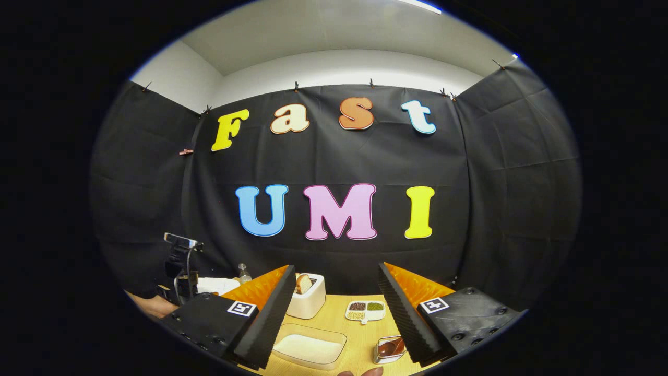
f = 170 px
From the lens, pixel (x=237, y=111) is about 91.5 centimetres away.
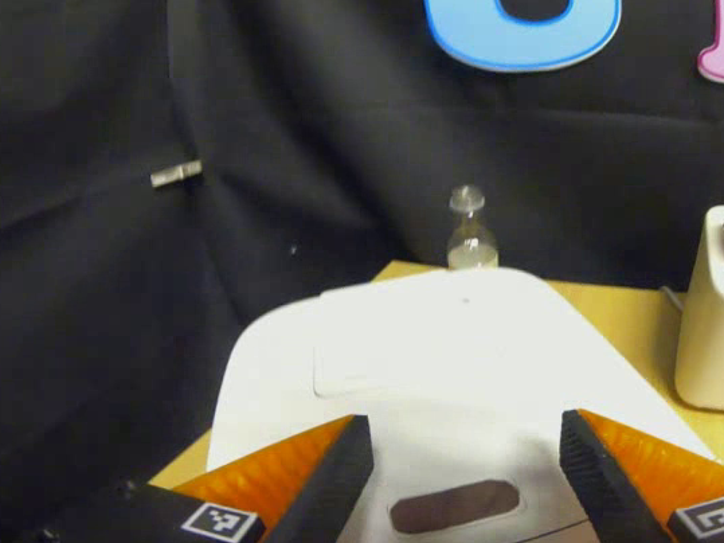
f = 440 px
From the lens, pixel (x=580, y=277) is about 63.8 centimetres away.
